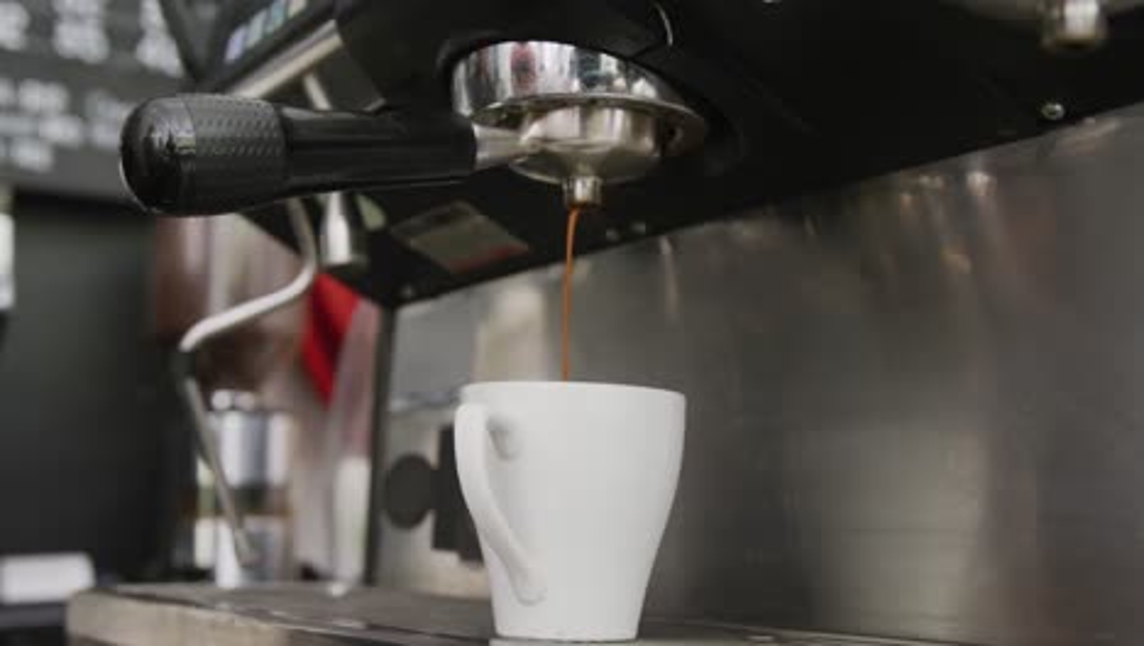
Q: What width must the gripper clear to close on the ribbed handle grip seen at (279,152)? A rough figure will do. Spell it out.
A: thirty millimetres
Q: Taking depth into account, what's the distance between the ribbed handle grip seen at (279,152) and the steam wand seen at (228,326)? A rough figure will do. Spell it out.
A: three hundred thirty-seven millimetres
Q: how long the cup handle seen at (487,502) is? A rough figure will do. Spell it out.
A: sixty-nine millimetres
